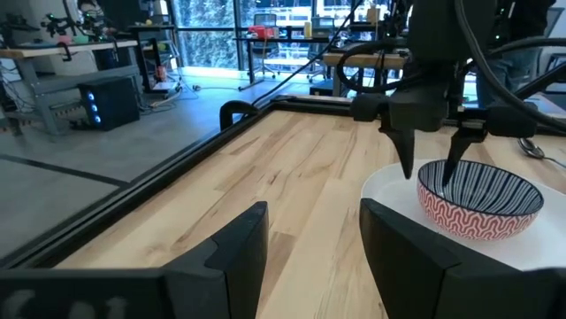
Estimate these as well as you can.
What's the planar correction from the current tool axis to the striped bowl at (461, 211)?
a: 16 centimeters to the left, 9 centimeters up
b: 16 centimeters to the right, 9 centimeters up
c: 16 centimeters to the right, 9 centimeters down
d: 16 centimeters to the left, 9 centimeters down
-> c
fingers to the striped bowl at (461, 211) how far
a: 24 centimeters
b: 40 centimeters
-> a
